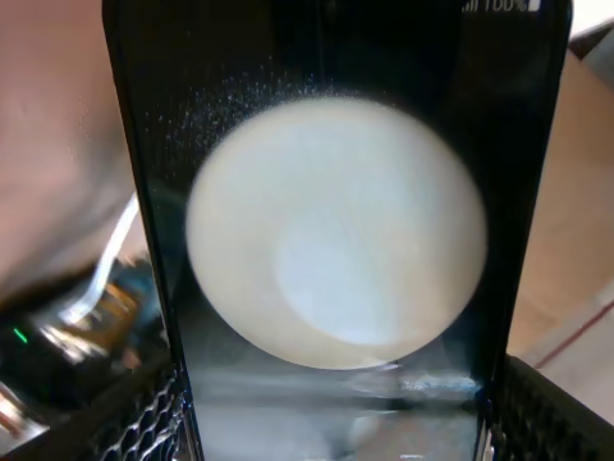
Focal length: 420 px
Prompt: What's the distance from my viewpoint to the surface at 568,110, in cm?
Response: The surface at 568,110 sits about 76.6 centimeters away.

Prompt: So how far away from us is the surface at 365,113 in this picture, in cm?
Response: 7.2 centimeters, roughly.

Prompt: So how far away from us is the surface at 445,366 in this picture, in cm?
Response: Somewhere near 9.0 centimeters.

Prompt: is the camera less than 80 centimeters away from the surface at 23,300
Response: yes

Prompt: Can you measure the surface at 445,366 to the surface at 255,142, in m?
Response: Somewhere around 0.063 meters.

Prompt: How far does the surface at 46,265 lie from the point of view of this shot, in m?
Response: The surface at 46,265 sits about 0.509 meters away.

